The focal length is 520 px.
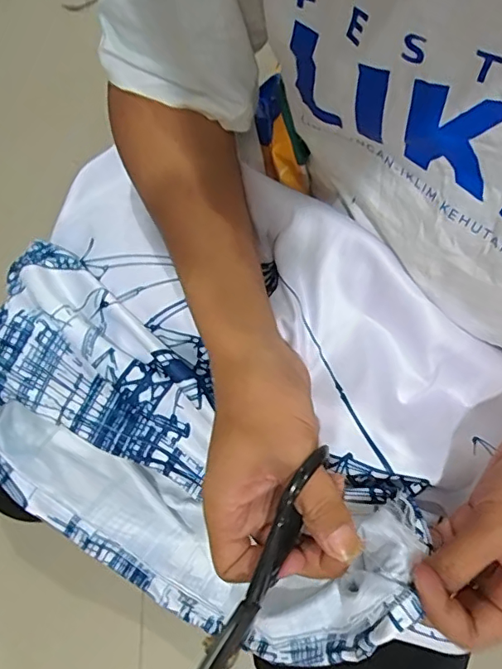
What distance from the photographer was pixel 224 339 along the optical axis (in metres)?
0.322

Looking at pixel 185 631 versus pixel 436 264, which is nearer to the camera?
pixel 436 264

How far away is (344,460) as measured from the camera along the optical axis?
36.1 centimetres

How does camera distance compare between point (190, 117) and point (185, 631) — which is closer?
point (190, 117)

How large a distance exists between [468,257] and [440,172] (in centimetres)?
5.3

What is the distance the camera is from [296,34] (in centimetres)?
28.4

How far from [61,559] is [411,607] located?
0.425 meters

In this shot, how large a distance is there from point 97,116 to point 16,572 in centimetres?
83.4

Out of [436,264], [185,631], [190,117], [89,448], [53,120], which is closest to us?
[436,264]

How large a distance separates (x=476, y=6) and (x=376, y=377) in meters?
0.230

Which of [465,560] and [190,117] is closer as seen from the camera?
[465,560]

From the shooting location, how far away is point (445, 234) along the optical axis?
0.312 meters

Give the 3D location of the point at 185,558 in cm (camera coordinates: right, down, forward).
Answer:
(-6.0, 20.8, 48.1)

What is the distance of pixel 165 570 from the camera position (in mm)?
473

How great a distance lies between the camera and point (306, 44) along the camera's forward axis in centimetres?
28.2

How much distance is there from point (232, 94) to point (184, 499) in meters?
0.336

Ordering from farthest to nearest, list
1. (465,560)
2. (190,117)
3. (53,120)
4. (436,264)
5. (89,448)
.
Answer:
(53,120), (89,448), (190,117), (436,264), (465,560)

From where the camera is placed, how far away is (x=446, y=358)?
1.216 feet

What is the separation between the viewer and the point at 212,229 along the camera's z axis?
1.170ft

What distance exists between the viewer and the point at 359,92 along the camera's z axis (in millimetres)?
279

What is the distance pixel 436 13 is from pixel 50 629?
62.6 cm

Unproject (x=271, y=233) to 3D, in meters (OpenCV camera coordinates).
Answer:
(0.016, -0.077, 0.402)

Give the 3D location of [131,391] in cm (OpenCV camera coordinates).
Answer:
(-9.4, 4.5, 41.8)
